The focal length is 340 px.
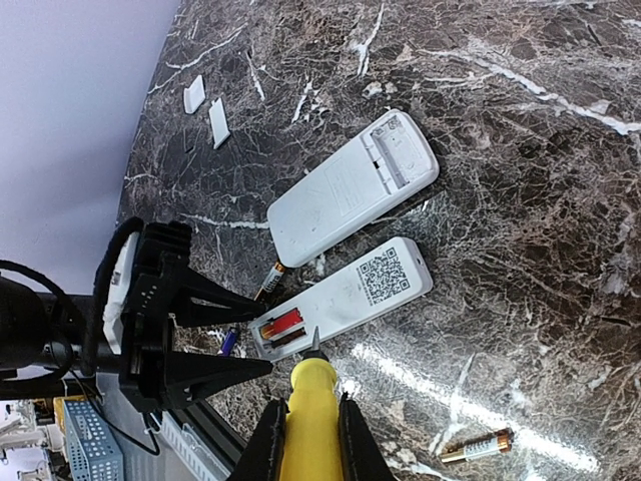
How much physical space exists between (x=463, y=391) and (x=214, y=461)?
0.29m

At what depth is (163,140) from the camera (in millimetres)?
457

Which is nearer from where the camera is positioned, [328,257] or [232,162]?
[328,257]

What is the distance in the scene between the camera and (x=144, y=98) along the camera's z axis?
1.881 feet

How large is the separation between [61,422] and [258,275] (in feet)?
2.67

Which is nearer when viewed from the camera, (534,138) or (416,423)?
(534,138)

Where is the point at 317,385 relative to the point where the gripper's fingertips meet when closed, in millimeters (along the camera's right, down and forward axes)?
(2, 0, 22)

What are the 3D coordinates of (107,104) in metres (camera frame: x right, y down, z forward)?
(-0.378, -0.253, 0.527)

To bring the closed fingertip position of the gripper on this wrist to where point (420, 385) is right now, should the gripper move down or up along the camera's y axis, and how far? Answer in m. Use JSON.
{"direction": "down", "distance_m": 0.037}

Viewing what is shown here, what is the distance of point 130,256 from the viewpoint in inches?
5.93

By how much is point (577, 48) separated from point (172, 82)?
51.5 cm

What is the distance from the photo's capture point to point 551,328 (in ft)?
0.48

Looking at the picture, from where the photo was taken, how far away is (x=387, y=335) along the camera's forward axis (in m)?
0.21

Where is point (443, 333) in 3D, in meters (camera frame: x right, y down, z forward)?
(0.078, 0.054, 0.187)

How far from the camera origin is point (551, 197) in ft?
0.50

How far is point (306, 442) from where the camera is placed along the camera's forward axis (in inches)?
2.74

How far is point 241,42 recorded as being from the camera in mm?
352

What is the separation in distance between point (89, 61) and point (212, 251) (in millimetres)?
471

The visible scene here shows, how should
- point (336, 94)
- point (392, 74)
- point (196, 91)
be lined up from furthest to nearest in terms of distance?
point (196, 91)
point (336, 94)
point (392, 74)

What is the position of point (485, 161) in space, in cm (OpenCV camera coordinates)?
(10.1, -4.6, 17.8)

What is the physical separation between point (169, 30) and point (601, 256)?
704 mm

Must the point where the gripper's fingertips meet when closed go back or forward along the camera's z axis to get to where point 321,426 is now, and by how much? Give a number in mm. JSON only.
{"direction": "back", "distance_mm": 17}

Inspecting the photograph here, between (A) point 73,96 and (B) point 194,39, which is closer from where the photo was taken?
(B) point 194,39

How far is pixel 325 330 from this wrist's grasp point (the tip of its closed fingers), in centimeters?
12.5

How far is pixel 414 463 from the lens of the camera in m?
0.19

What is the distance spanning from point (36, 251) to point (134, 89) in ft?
1.18

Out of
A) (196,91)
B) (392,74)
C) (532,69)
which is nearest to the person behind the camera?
(532,69)
